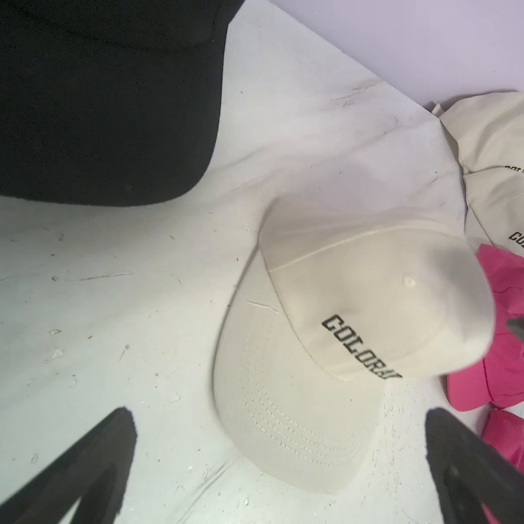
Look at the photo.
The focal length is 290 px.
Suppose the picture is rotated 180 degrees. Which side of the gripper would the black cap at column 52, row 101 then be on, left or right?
right

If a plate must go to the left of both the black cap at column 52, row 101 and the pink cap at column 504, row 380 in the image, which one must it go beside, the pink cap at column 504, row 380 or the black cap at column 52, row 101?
the black cap

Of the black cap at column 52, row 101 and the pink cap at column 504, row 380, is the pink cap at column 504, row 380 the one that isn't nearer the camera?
yes

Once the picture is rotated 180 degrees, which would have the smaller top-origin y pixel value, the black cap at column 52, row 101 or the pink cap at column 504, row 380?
the pink cap

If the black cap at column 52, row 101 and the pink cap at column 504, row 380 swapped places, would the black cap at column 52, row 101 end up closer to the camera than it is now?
no

